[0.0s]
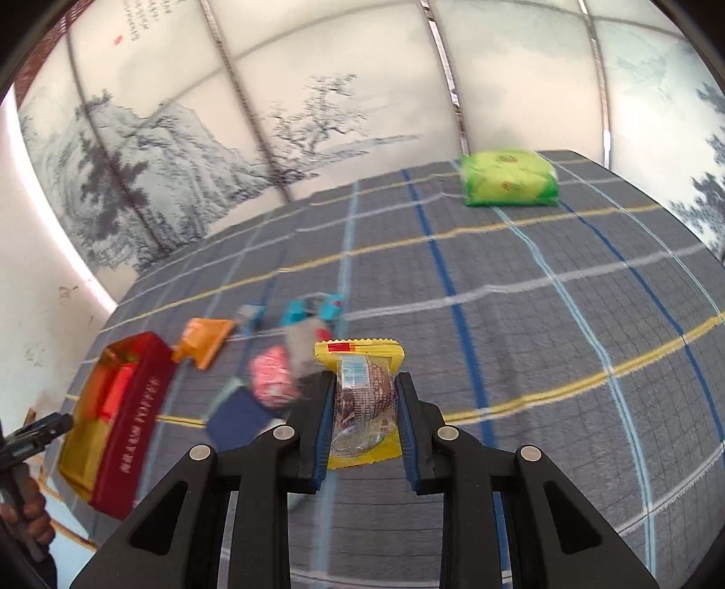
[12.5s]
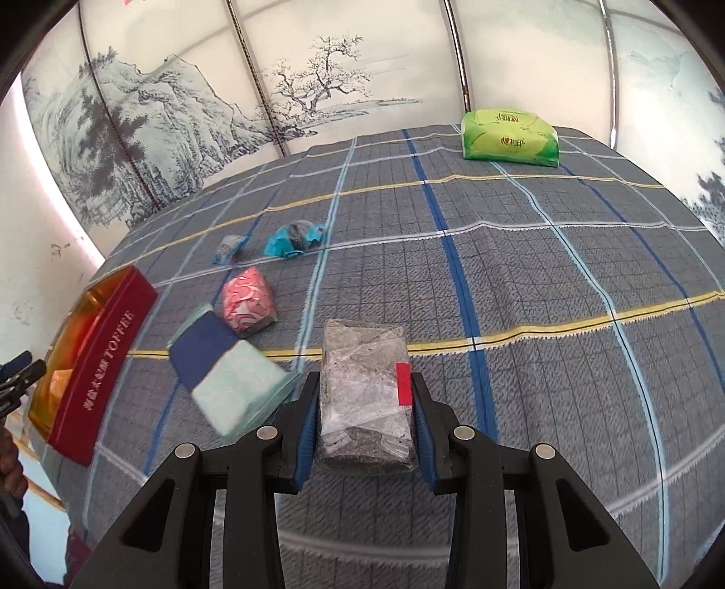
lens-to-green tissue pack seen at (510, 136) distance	26.9 centimetres
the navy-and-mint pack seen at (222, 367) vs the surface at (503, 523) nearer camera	The surface at (503, 523)
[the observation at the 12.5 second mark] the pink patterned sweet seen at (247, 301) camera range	18.0 centimetres
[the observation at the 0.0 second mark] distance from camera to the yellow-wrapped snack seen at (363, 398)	10.2 centimetres
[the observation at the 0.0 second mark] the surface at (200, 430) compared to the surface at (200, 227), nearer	The surface at (200, 430)
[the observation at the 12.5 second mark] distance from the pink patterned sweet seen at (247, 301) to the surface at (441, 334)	12.8 centimetres
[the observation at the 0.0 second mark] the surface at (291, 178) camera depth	67.5 centimetres
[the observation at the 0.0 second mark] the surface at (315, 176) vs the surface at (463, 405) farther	The surface at (315, 176)
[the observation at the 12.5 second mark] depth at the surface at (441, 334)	15.6 centimetres
